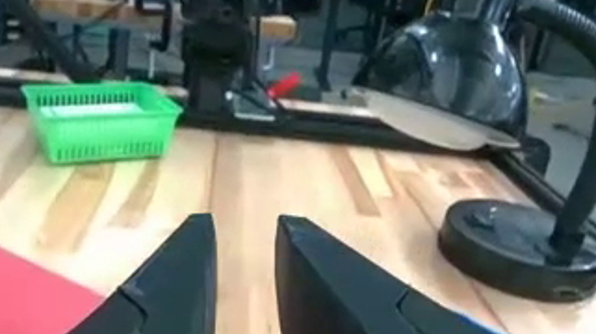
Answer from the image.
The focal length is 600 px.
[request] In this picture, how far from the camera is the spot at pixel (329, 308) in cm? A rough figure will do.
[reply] 8 cm
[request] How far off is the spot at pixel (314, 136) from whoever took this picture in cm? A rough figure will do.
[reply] 78 cm
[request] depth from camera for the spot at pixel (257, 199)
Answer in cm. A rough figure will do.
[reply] 60 cm
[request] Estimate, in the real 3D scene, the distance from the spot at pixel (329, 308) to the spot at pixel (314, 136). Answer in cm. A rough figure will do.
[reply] 71 cm
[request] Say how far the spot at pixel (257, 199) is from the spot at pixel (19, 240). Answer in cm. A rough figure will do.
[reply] 23 cm
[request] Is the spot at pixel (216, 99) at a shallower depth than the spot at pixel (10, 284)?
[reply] no
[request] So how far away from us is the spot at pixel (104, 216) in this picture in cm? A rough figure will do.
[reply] 51 cm
